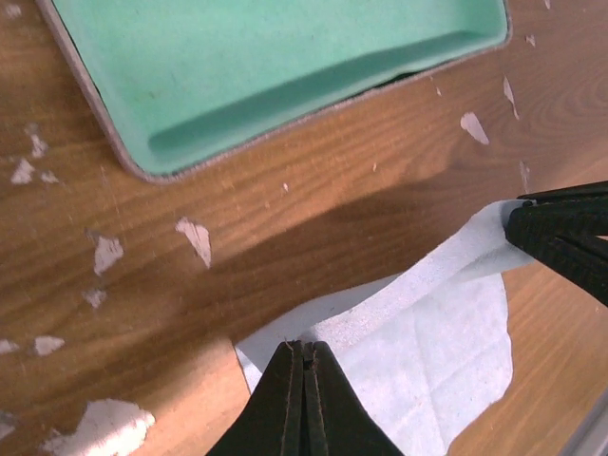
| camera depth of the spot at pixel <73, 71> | 8 centimeters |
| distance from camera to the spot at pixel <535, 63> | 20 centimeters |
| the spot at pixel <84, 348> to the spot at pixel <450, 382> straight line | 15 centimeters |
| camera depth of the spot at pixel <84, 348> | 9 centimeters |
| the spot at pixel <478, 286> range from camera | 18 centimeters |
